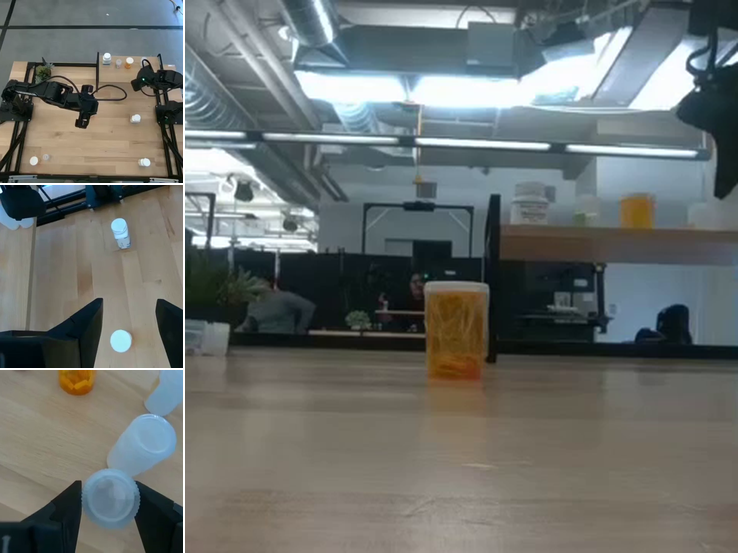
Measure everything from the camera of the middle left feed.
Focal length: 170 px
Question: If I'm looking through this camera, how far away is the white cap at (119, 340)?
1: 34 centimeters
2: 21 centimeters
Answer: 1

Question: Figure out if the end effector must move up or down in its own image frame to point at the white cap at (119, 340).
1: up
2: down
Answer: 2

